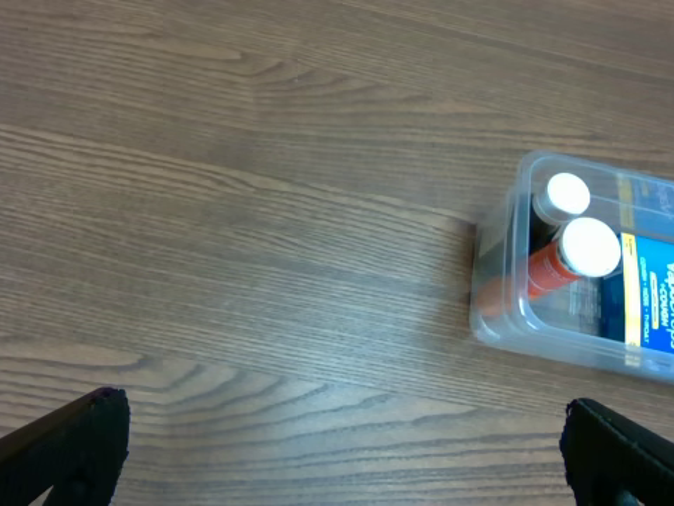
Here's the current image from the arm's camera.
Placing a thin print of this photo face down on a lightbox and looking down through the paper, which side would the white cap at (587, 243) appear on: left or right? left
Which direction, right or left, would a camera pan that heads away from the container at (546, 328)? left
